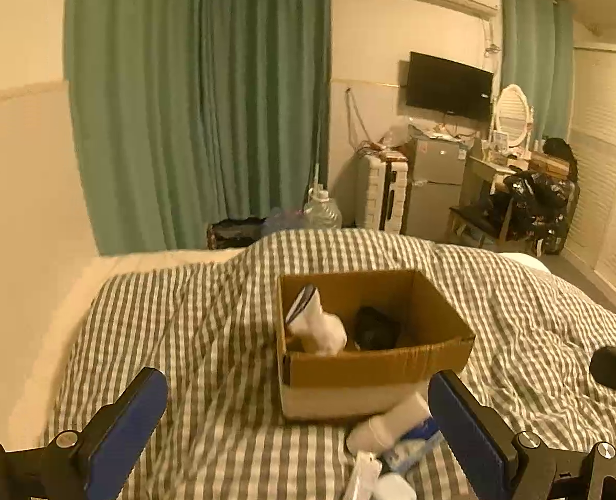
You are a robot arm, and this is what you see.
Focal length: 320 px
If I'm looking through this camera, how far away is point (381, 110)? -> 218 cm
In terms of distance to the camera, which is greater: point (306, 82) or point (176, 490)? -> point (306, 82)
When you look at this photo, can you tell me which of the two, point (265, 88) or point (47, 242), is positioned farther away from the camera that took it? -> point (265, 88)
In this picture, how far from the camera is point (280, 222)? -> 209 cm
Let me know whether point (198, 459) is farther from the camera than 10 cm. True or false? -> true
